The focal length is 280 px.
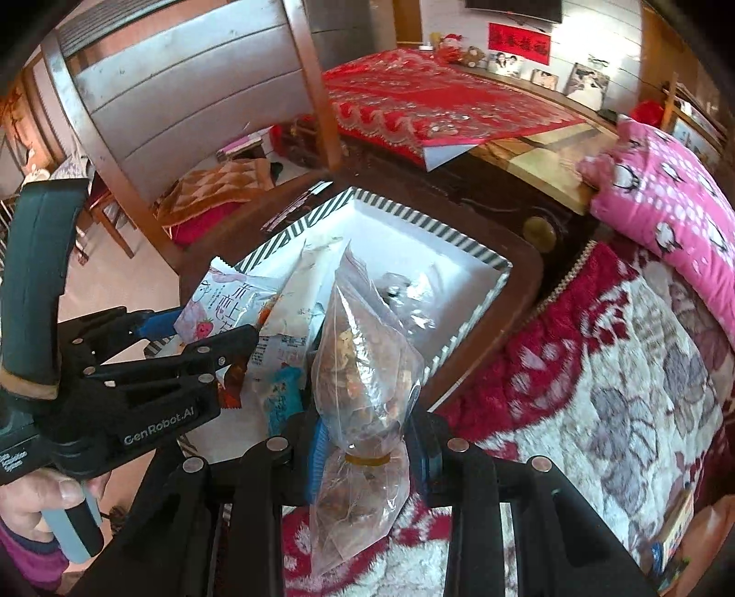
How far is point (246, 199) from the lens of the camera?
0.719m

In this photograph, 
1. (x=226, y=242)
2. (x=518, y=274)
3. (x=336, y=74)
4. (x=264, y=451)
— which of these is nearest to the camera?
(x=264, y=451)

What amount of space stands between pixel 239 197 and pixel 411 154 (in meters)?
0.496

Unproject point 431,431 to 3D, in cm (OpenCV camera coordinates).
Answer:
(2.3, 3.9, 8.8)

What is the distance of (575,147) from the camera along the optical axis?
45.1 cm

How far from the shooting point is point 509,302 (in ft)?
0.867

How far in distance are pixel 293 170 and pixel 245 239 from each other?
45.74 inches

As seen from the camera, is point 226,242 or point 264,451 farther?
point 226,242

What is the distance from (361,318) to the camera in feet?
0.360

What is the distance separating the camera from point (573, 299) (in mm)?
277

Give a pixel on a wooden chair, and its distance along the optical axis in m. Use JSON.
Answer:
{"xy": [184, 106], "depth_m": 0.247}

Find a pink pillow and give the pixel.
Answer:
(662, 202)

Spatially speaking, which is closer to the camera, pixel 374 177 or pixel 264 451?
pixel 264 451

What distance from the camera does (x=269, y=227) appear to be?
0.363 metres

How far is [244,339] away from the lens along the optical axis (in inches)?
6.20

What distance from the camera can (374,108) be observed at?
60.5 cm

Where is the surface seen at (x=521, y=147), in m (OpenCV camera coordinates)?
(0.323, -0.345, 0.432)

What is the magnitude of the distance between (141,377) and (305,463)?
0.283 feet

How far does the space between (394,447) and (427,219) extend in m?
0.250
